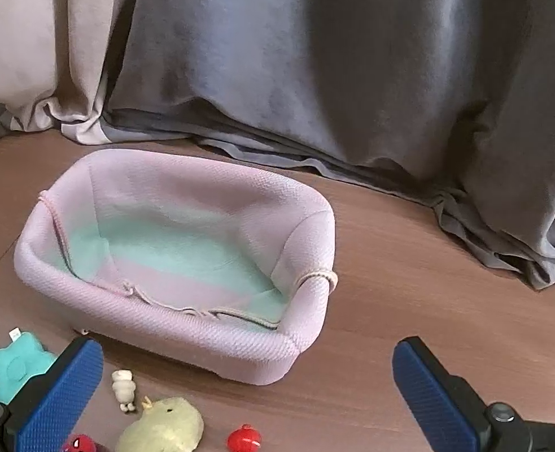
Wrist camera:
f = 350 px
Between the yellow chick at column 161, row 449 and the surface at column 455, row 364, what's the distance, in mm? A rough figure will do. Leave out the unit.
286
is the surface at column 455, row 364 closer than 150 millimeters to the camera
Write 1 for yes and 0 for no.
0
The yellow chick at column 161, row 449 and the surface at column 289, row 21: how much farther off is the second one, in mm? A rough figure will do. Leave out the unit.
195
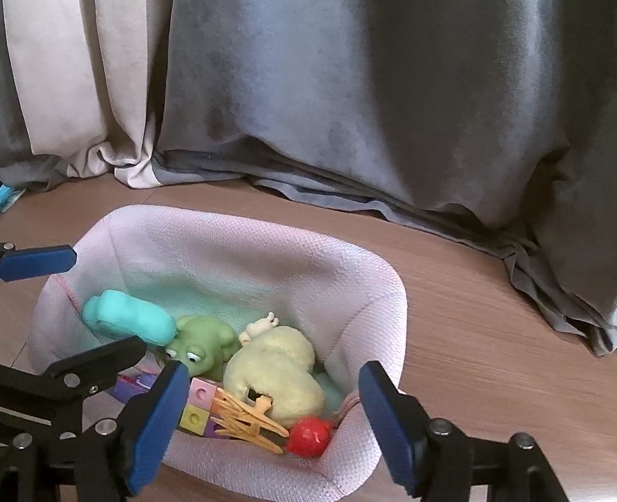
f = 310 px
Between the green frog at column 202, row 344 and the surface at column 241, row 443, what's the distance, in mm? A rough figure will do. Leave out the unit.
86
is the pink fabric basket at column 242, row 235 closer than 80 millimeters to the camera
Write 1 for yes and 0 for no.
0
